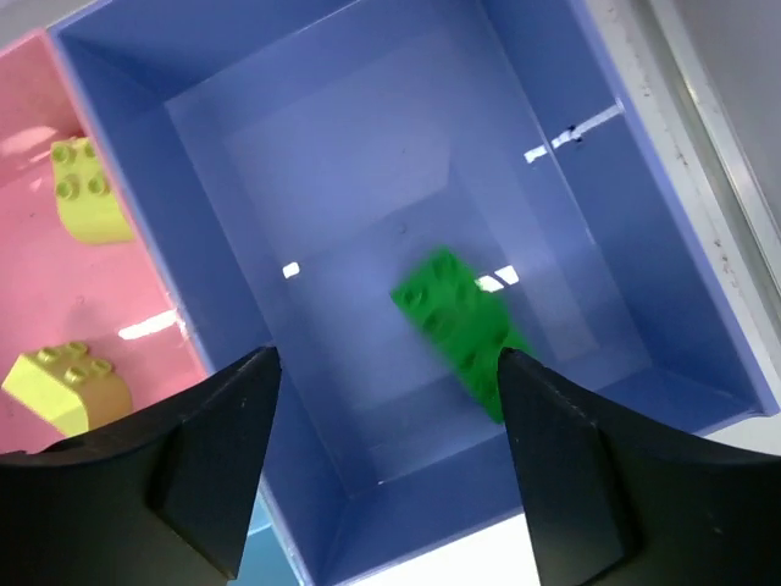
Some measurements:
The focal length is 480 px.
Looking at this frame, should the TCP go left to align with the darker blue container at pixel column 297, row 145? Reply YES or NO. Answer: YES
Is the yellow-green lego at pixel column 88, row 206 less than 290 millimetres away from the gripper tips or not? Reply YES or NO. Answer: YES
How far to go forward till I'm level with the green lego at pixel column 459, row 316 (millimeters)? A rough figure will do. Digits only. Answer: 40
What is the remaining forward travel for the fingers to reach the darker blue container (millimeters)? A rough figure will do. Digits only. Answer: 122
Left of the end effector or right of it, where's the green lego at pixel column 459, row 316? Answer: right
